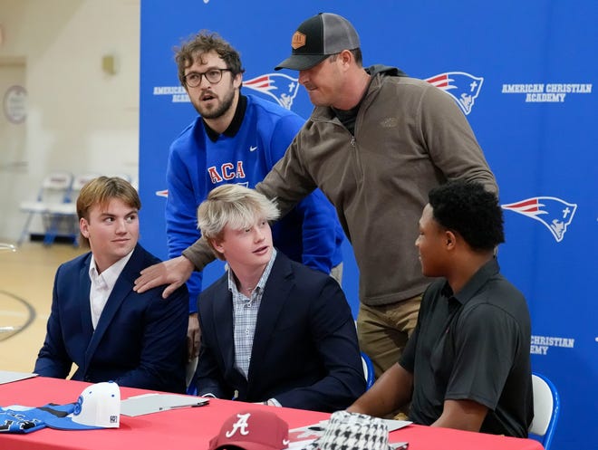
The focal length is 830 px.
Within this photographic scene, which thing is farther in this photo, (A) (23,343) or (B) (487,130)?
(A) (23,343)

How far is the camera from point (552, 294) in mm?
3723

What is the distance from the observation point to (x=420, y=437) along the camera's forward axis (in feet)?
6.27

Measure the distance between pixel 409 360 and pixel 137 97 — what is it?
10.0 m

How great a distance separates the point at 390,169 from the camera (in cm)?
295

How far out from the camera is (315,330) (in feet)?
8.89

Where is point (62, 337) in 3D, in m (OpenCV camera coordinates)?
(-0.91, 0.43, 3.18)

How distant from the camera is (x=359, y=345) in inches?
118

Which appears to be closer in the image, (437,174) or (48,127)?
(437,174)

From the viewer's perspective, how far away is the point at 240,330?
2.78 m

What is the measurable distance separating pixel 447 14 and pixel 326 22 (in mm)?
1172

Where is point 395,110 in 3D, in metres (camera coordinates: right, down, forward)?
(0.35, -0.41, 2.97)

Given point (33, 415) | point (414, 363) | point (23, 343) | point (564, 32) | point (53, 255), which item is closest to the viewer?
point (33, 415)

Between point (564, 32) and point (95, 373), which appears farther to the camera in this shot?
point (564, 32)

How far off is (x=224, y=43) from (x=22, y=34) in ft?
34.2

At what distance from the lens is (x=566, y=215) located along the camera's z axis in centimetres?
367

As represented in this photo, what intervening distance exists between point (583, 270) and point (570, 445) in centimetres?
80

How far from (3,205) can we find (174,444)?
1249cm

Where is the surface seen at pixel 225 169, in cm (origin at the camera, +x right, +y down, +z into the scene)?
(-32, -24, 352)

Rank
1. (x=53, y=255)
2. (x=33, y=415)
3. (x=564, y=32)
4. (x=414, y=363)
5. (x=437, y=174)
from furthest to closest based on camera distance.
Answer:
(x=53, y=255)
(x=564, y=32)
(x=437, y=174)
(x=414, y=363)
(x=33, y=415)

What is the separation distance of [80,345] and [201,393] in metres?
0.60

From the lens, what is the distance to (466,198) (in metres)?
2.32

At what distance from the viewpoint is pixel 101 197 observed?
3.07 m
